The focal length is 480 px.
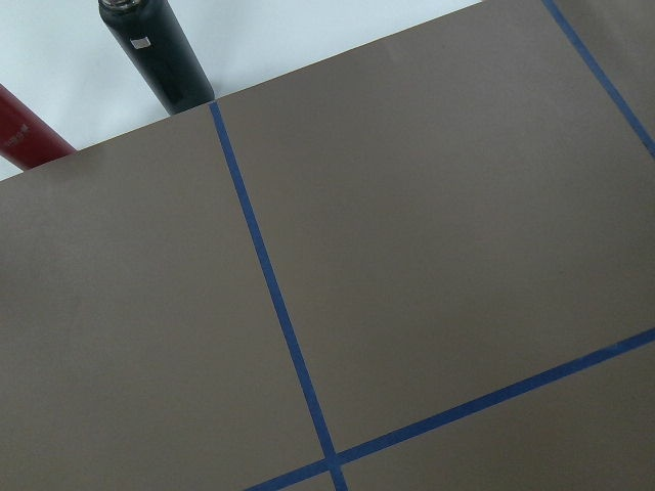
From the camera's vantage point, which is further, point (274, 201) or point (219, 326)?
point (274, 201)

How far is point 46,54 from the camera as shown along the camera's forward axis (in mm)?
688

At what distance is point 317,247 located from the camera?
0.475 m

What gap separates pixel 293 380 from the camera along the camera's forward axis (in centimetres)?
43.5

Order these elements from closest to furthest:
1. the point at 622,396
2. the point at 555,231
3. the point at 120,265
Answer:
the point at 622,396 < the point at 555,231 < the point at 120,265

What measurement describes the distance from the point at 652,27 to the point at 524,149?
0.215 m

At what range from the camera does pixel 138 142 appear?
534mm

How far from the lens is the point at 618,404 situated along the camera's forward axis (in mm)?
403

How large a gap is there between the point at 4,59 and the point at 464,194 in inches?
26.94

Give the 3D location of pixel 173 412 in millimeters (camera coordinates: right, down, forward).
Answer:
(-141, 151, 436)

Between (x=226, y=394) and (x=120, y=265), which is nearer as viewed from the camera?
(x=226, y=394)

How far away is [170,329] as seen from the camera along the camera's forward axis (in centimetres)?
46.1

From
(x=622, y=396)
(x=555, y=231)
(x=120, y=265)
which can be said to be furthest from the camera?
(x=120, y=265)

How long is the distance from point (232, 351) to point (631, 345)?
1.177ft

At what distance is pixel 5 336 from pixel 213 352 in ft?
0.710

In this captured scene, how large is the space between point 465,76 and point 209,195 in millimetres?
307

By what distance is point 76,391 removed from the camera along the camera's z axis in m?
0.450

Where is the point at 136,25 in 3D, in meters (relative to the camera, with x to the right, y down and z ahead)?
(-0.199, -0.233, 0.495)

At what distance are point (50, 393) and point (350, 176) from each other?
36.1cm

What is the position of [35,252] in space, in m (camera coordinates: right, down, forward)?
(-0.309, 0.004, 0.502)

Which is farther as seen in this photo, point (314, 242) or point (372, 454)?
point (314, 242)

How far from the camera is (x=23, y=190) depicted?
52.9 cm

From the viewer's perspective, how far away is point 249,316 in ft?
1.503
